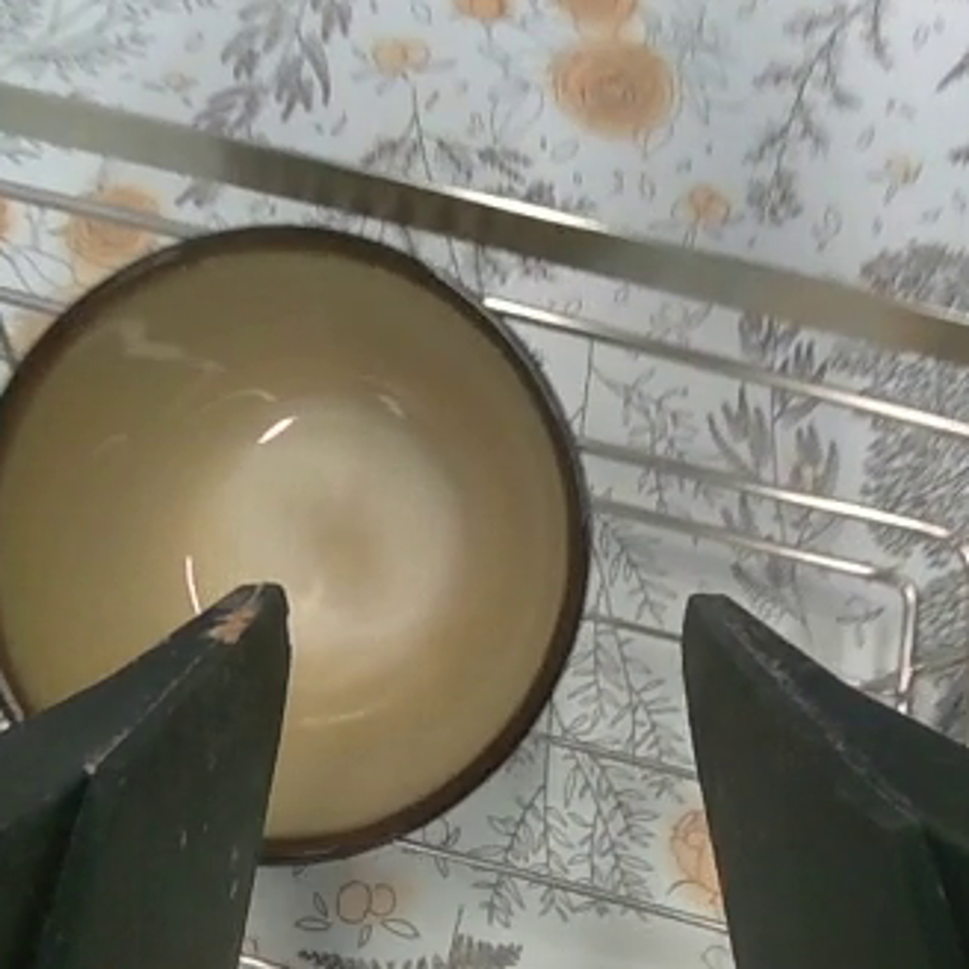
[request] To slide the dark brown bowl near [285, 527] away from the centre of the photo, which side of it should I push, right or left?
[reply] right
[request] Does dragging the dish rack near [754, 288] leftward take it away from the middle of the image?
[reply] no
